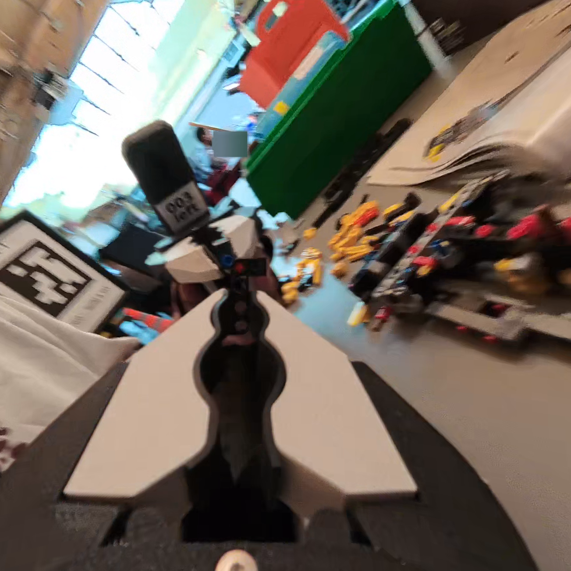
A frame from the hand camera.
how far apart the surface at (250,111) and the surface at (433,234)
Answer in a sentence.
=> That's roughly 473.1 centimeters.
Give me the direct distance from the surface at (193,436) to the black beam @ (240,310). Tell me briefly.
=> 7.6 centimeters
Is the surface at (301,46) or the black beam @ (240,310) the nearer one? Answer in a sentence.
=> The black beam @ (240,310) is in front.
